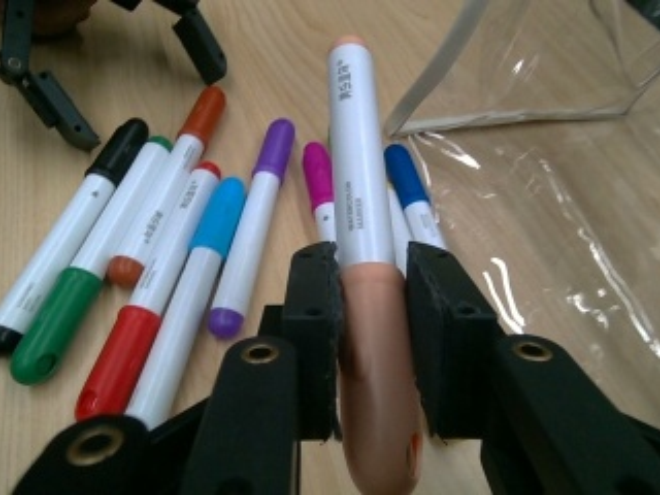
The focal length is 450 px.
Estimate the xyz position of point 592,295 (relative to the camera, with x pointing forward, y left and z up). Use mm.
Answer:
(240, -142, -26)

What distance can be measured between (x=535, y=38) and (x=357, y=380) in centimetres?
40.4

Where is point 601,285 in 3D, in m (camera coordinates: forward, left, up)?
(0.244, -0.149, -0.021)

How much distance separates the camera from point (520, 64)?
359 mm

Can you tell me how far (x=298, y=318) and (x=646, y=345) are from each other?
23.0 cm

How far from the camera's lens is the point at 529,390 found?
61mm

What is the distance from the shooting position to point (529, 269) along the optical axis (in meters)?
0.243

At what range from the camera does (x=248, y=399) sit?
0.060 metres

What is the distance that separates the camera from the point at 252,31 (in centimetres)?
32.9

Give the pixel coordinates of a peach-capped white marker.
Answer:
[359, 174]

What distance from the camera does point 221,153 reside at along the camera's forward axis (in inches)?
10.11

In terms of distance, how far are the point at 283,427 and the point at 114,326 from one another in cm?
14.8

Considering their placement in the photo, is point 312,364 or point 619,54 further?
point 619,54

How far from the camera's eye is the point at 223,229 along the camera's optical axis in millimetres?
211

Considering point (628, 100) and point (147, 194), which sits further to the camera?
point (628, 100)

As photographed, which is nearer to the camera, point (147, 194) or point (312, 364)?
point (312, 364)

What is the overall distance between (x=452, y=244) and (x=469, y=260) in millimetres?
13

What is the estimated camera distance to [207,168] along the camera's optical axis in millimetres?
229
